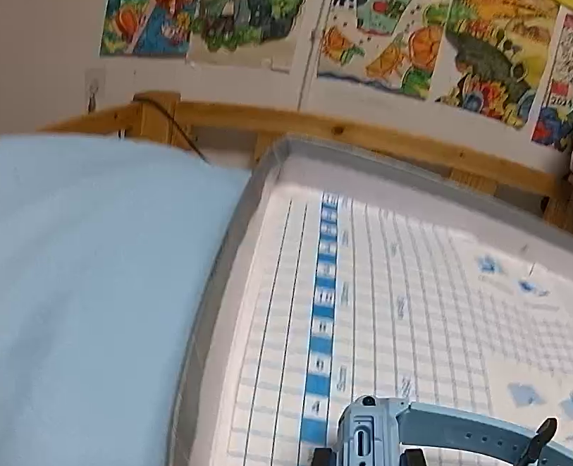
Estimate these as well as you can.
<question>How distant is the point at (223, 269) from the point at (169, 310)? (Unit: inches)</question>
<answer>1.1</answer>
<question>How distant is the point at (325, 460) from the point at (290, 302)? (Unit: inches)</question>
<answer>4.2</answer>
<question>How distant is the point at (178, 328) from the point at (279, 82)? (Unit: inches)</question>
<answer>36.1</answer>
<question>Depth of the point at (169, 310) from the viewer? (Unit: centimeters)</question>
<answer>18.1</answer>
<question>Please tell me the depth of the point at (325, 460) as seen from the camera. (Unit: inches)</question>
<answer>3.9</answer>
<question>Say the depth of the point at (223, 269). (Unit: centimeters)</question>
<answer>18.5</answer>
